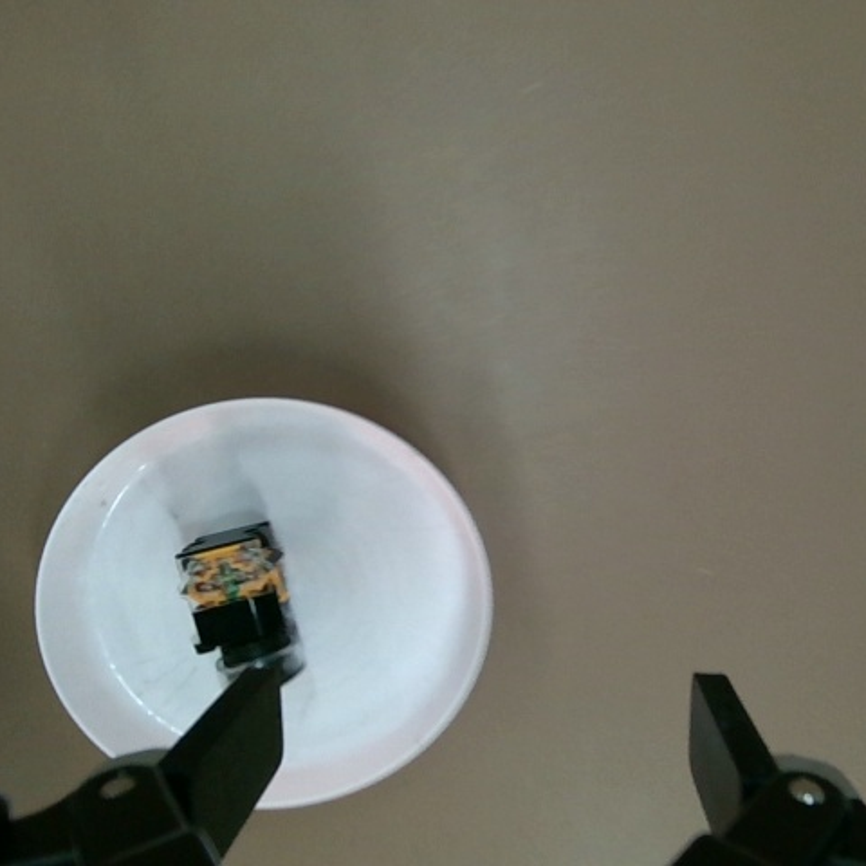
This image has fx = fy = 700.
[request] Please report the left/right offset of the plate @ (386,569) from the gripper. [inches]
[reply] left 2.2
[request] In the direction the gripper is pointing, how far off is the plate @ (386,569) in inches? Leave out the unit.
[reply] 6.0
